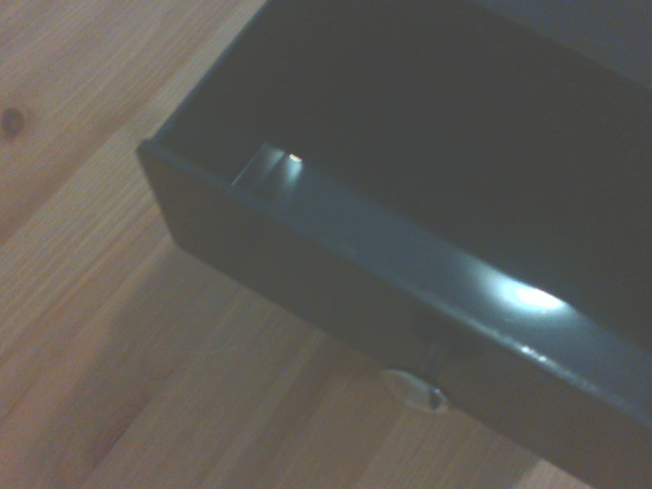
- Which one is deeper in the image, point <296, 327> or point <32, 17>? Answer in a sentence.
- Checking point <32, 17> against point <296, 327>, the farther from the camera turns out to be point <32, 17>.
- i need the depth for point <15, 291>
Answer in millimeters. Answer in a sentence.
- From the lens, point <15, 291> is about 284 mm away.
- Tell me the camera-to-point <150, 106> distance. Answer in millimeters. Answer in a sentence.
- Relative to the camera, point <150, 106> sits at a depth of 330 mm.
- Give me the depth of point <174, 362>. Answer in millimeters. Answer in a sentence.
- Point <174, 362> appears at a camera distance of 273 mm.
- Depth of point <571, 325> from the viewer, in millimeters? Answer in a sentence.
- Point <571, 325> is at a depth of 264 mm.
